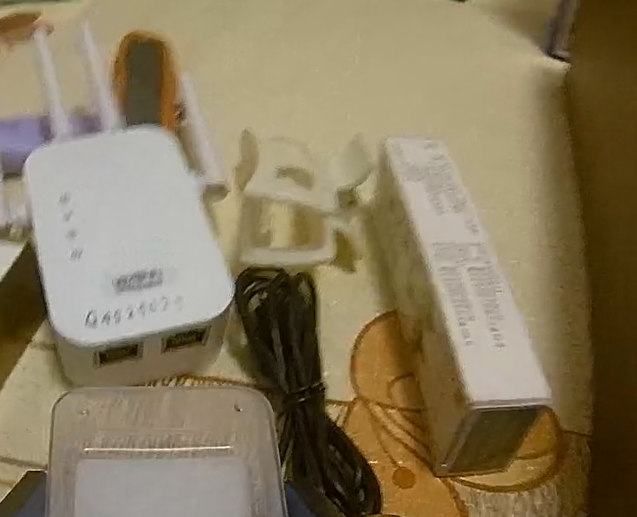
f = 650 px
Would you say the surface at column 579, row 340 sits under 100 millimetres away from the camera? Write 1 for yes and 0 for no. 0
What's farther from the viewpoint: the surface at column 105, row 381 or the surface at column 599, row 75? the surface at column 599, row 75
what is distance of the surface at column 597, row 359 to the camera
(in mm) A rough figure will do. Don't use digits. two hundred thirty-three millimetres
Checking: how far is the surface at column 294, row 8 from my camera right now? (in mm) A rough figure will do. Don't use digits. four hundred fifty-one millimetres
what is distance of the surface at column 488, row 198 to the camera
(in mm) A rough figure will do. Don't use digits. three hundred five millimetres
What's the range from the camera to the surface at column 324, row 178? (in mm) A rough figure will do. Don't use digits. two hundred forty-four millimetres
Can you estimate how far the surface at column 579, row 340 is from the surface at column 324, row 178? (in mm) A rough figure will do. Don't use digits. one hundred sixteen millimetres
